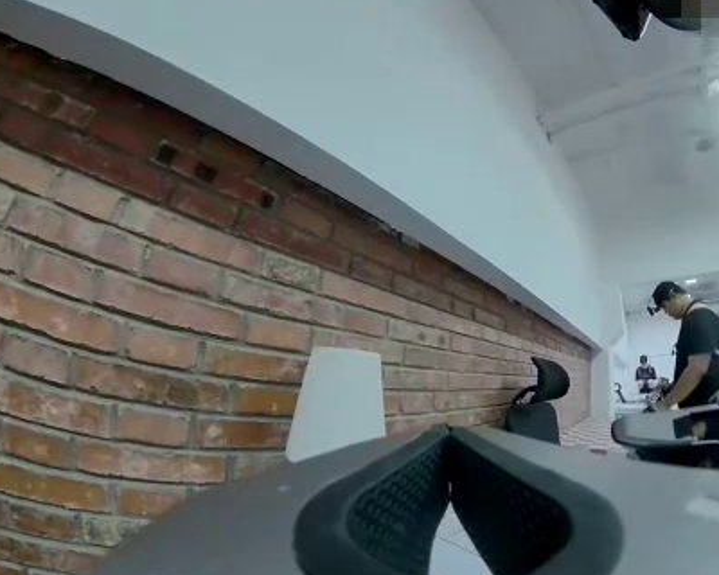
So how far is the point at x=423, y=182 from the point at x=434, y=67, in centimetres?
About 47.3cm
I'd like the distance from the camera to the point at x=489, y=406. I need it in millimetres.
About 844mm
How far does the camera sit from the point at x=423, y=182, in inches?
About 22.7in
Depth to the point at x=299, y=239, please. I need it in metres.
About 0.554m
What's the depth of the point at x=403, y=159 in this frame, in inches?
About 21.6in
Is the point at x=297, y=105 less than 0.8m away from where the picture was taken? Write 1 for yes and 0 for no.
1
